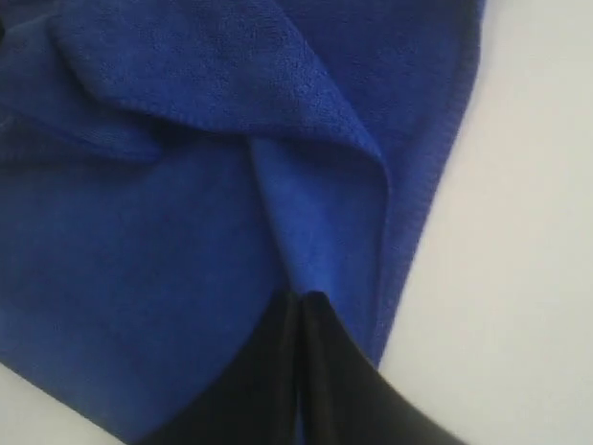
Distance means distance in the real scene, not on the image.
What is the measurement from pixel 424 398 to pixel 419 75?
0.492ft

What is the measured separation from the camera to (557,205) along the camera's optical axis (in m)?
0.208

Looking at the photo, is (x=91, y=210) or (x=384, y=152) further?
(x=91, y=210)

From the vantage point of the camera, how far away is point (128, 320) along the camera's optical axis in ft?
0.845

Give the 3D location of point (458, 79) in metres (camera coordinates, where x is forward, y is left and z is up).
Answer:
(0.219, -0.076, 0.067)

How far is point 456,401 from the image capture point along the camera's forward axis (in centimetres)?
21.6

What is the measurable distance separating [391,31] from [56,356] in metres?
0.248

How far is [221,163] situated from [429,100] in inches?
4.23

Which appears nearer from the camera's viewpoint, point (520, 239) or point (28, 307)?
point (520, 239)

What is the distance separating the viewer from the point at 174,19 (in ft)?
0.749

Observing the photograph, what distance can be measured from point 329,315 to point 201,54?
0.561 ft

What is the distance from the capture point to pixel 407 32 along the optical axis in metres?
0.223

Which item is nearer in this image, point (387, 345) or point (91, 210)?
point (387, 345)

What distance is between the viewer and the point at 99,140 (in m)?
0.248

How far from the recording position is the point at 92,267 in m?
0.264

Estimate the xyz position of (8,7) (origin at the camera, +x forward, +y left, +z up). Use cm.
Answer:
(28.3, 17.5, 13.0)

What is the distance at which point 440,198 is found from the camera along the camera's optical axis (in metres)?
0.221

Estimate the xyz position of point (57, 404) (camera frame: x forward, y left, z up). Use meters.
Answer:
(0.269, 0.132, -0.100)

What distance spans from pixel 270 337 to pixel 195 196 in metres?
0.163

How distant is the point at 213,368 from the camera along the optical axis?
0.803ft

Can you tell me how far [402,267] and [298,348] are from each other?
137 millimetres
